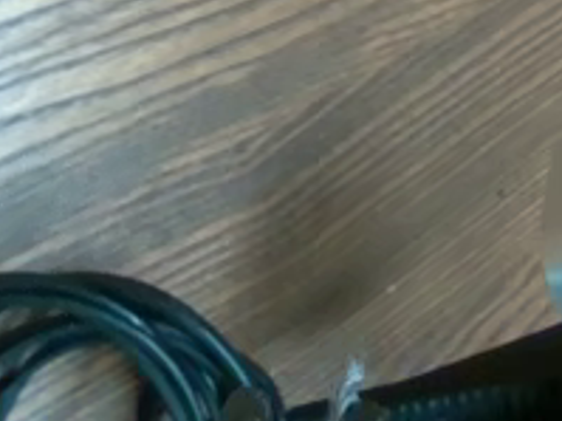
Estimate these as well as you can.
The distance from the camera to point (518, 66) is 33.5 cm.
Seen from the camera, point (343, 159) lies at a depth of 30.1 cm.
From where the picture was taken, point (413, 153) is about 31.4 cm away.
The camera is separated from point (501, 12) by 32.9 cm.
